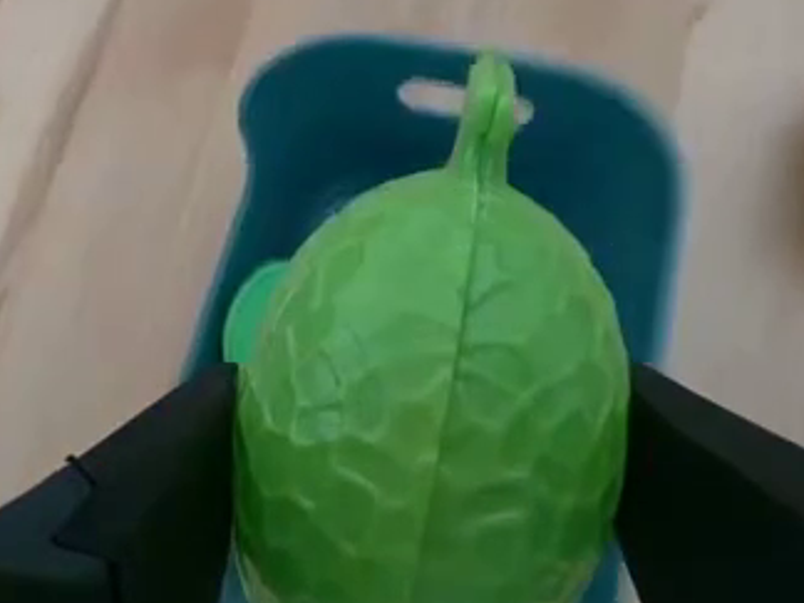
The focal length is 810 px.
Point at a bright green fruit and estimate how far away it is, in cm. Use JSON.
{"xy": [430, 423], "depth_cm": 7.7}
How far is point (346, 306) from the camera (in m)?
0.081
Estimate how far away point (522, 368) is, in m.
0.079
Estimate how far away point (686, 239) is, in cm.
22.6
